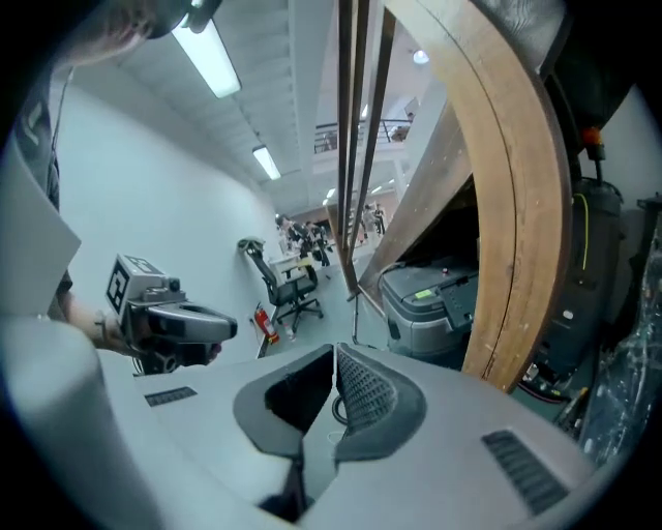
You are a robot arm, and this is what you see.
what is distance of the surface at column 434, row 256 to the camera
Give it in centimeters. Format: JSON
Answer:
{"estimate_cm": 92.9}
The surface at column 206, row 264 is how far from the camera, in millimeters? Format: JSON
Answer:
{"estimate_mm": 1098}
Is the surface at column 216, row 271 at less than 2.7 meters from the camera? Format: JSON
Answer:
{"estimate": true}
